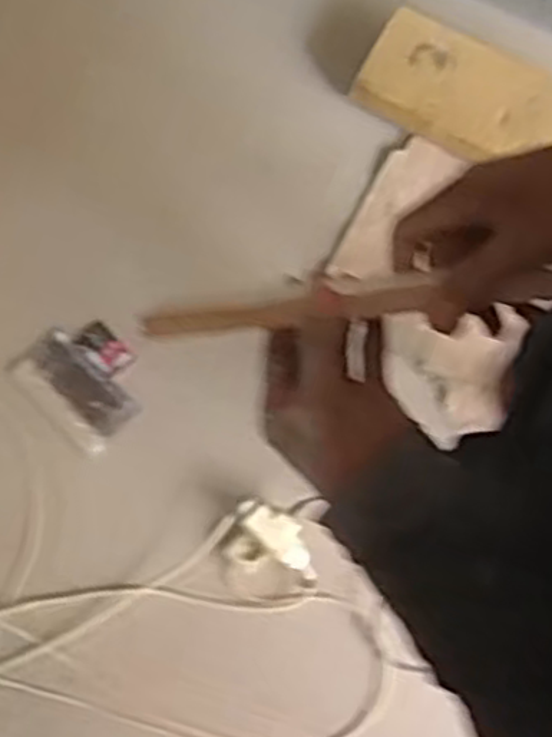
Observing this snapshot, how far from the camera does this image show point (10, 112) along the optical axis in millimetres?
1538

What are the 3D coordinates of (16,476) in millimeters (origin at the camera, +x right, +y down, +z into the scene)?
(-421, 176, 1511)

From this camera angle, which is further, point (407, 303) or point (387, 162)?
point (387, 162)

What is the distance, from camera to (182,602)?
4.767 ft

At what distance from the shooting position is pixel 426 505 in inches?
20.50

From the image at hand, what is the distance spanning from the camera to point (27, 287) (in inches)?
61.56

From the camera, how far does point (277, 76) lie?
1.565 metres

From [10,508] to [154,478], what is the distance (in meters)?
0.235

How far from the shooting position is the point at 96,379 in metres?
1.513

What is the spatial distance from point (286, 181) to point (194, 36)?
28.0cm

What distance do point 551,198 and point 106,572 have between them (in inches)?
45.27

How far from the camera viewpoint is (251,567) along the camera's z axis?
57.24 inches

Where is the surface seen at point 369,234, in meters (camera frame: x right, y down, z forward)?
(0.150, -0.218, 1.551)

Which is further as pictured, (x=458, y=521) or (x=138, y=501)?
(x=138, y=501)

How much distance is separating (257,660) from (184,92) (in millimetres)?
914

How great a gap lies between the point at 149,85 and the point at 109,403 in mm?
526

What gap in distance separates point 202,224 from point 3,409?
1.486ft

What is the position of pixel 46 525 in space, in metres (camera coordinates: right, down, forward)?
(-0.367, 0.251, 1.491)

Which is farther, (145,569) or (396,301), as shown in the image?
(145,569)

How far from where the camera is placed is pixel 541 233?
0.499m

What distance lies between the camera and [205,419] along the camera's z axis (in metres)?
1.521
